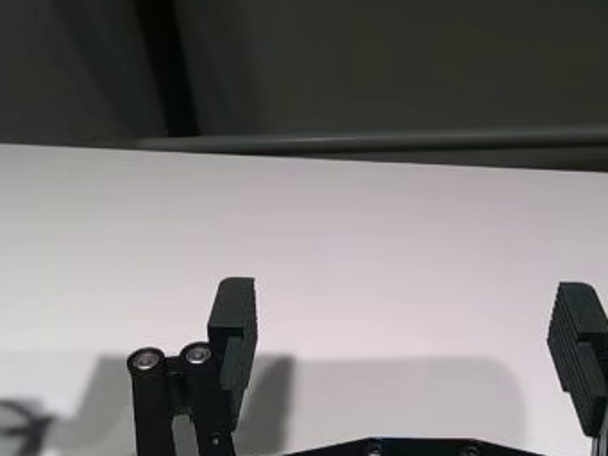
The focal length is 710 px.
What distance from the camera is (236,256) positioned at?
40.0 centimetres

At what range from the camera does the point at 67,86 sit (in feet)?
2.614

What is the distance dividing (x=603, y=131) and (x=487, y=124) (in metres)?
0.217

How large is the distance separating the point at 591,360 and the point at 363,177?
1.034 feet

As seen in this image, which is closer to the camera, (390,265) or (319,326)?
(319,326)

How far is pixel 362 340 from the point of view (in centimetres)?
32.4

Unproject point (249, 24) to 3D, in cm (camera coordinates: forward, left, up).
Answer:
(91.7, 7.0, 26.5)

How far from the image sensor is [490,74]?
34.66 inches

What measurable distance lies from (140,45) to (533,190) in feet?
2.296

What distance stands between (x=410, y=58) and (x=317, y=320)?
2.047 feet

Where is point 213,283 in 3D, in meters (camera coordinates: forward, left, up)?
(0.380, 0.047, -0.029)

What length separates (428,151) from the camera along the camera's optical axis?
30.49 inches

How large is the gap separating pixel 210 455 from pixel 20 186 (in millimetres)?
426

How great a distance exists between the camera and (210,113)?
1.018 m

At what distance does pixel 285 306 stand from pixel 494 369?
0.109m

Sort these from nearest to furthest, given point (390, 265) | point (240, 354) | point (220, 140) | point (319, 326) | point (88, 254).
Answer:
1. point (240, 354)
2. point (319, 326)
3. point (390, 265)
4. point (88, 254)
5. point (220, 140)

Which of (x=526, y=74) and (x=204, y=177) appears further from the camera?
(x=526, y=74)

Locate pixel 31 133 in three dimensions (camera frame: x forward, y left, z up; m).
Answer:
(0.729, 0.274, 0.096)

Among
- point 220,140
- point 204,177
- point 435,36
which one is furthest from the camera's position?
point 435,36

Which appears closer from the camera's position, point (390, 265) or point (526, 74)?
point (390, 265)

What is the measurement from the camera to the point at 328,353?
0.320 m

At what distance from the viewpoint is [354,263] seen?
1.240ft

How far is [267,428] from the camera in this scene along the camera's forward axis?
0.287 m
